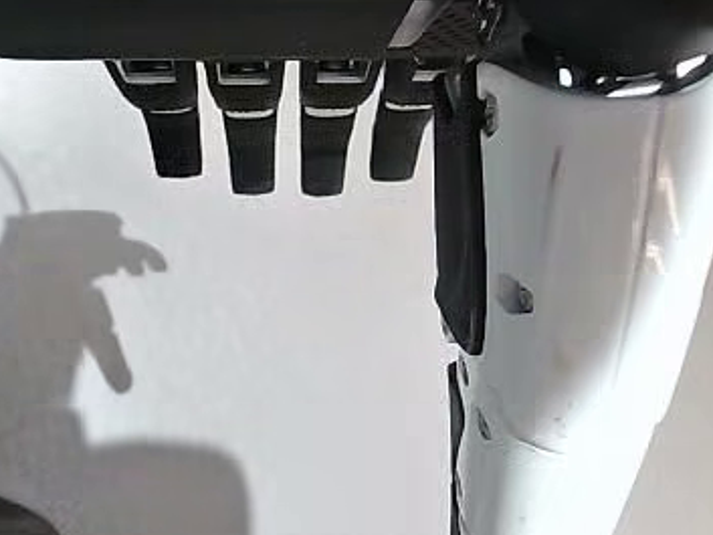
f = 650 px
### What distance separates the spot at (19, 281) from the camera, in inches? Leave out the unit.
17.3

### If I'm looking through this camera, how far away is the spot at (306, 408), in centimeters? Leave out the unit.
54.5

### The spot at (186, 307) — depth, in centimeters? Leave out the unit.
50.3

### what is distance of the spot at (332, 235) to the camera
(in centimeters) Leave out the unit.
59.0

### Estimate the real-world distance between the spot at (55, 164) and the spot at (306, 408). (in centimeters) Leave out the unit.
27.4

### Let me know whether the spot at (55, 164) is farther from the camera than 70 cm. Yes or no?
no

